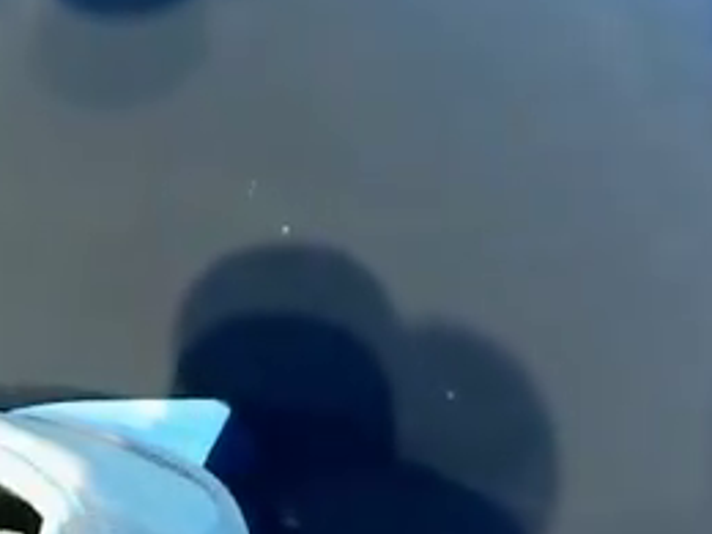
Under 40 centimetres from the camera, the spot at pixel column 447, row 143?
Yes.
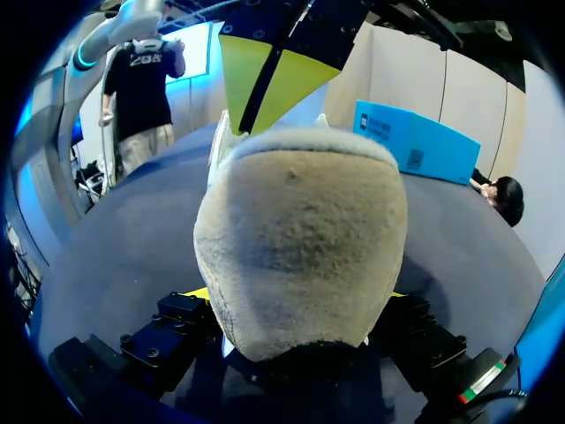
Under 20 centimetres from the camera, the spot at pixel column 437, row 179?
No.
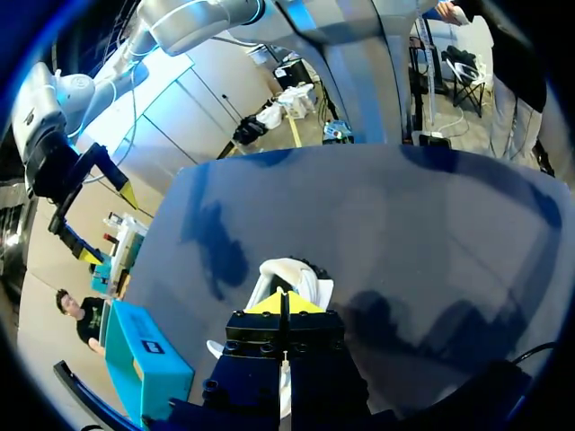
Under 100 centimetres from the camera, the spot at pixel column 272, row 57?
No.
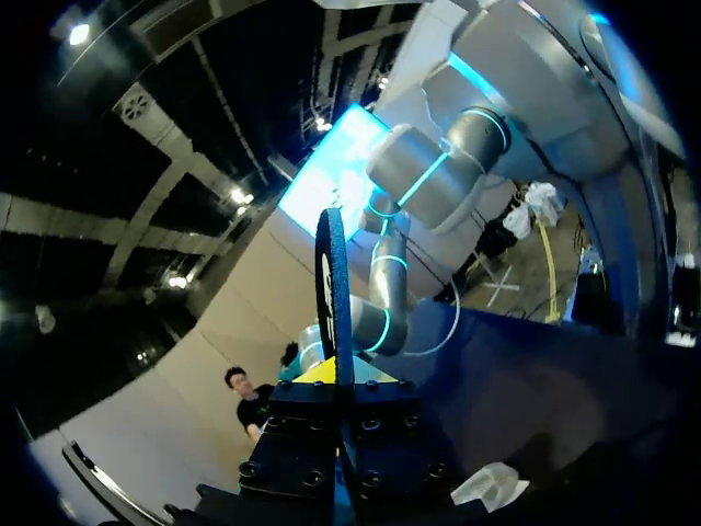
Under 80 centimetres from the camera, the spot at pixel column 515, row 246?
No.
